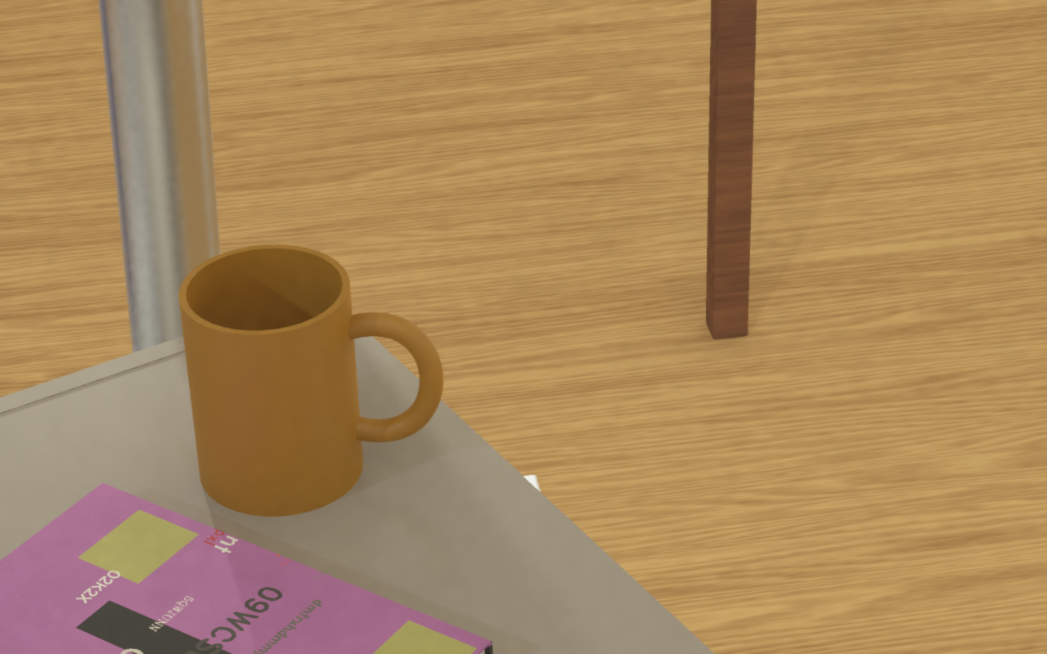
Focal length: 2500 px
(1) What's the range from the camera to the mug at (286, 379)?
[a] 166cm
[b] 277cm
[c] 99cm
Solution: c
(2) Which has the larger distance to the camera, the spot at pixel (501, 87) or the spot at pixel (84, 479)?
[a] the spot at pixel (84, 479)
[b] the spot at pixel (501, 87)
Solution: b
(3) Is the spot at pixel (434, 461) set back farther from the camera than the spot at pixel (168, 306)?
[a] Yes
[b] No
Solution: b
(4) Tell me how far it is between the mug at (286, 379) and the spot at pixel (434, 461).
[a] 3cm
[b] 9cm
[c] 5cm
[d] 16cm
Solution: b
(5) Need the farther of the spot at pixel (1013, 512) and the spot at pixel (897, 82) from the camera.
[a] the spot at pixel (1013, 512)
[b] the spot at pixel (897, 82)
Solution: b
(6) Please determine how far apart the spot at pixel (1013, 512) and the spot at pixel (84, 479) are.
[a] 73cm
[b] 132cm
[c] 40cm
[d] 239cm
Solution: d
